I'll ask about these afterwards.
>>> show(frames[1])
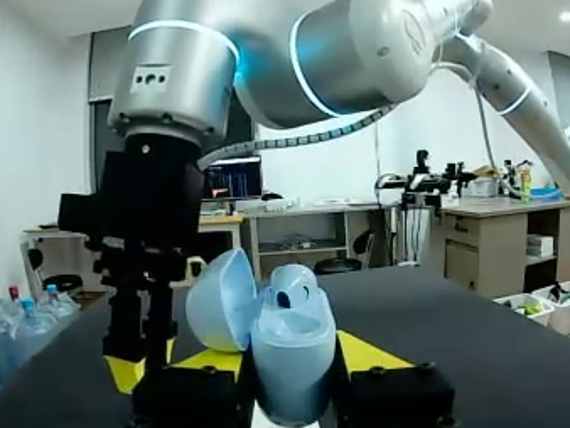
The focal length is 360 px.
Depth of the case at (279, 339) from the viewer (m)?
0.10
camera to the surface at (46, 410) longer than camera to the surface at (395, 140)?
no
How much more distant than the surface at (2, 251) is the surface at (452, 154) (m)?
1.11
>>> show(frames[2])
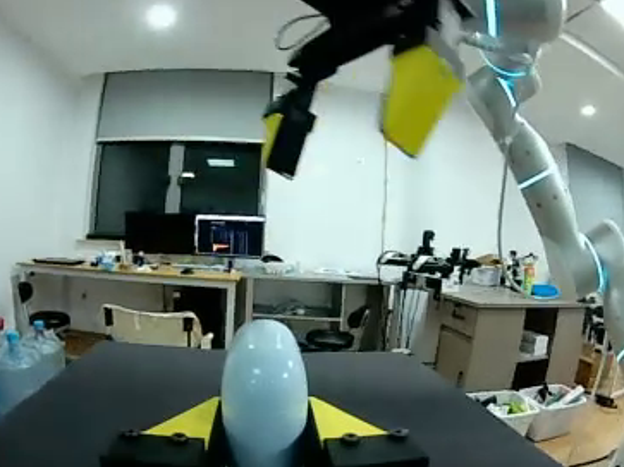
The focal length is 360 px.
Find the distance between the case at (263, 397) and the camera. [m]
0.09
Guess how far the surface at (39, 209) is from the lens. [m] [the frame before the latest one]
2.39
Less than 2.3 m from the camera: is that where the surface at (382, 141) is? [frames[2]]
no
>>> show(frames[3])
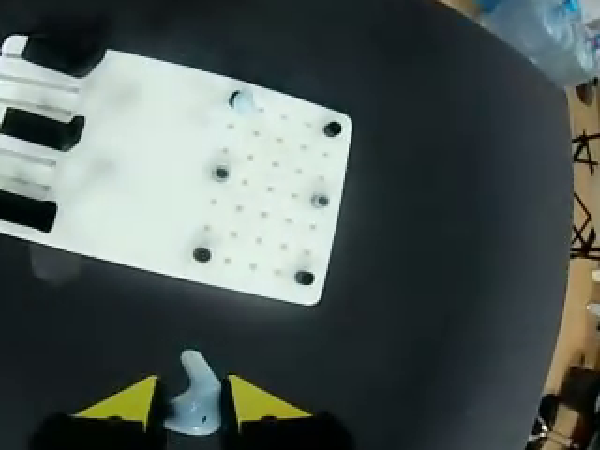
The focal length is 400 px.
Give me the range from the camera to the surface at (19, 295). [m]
0.23
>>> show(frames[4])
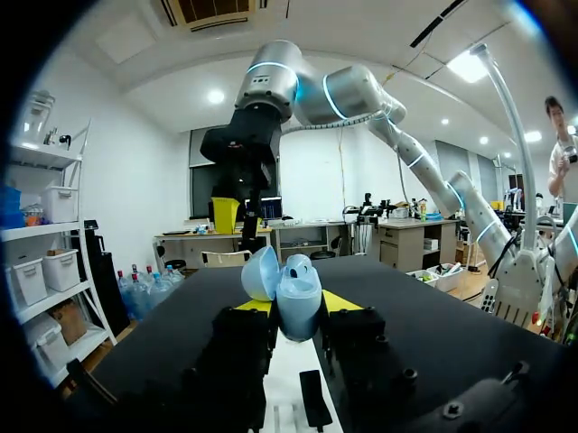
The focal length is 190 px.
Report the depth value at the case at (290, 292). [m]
0.10
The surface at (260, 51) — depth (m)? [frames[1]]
0.27
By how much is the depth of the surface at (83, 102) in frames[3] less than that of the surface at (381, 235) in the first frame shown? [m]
2.52
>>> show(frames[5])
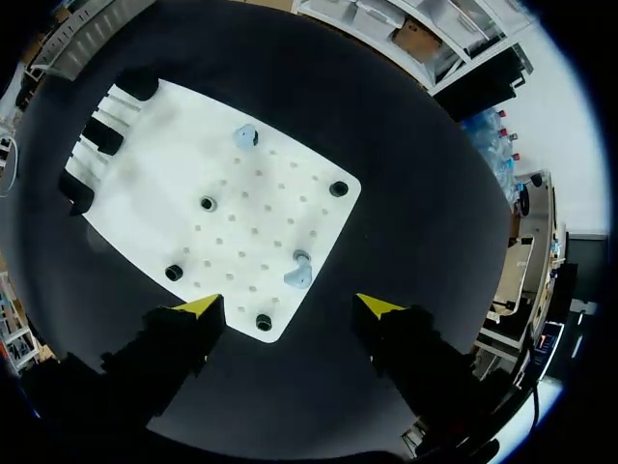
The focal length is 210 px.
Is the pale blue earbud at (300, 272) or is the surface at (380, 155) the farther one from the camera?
surface at (380, 155)
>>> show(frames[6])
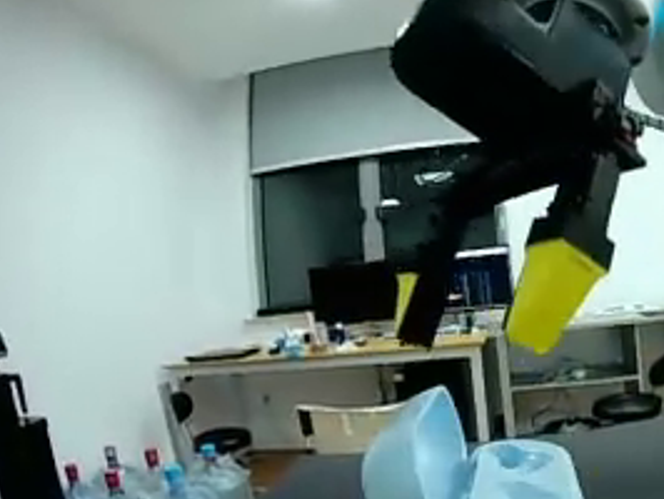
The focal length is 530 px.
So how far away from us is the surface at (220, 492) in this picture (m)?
1.64
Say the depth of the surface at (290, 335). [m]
2.63
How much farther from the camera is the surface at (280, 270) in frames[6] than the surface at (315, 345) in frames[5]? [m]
3.23
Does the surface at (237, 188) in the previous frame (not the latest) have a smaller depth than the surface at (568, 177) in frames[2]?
yes
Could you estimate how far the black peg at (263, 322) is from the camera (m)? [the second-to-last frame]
0.14
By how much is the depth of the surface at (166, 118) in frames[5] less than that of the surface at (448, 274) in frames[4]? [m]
1.21
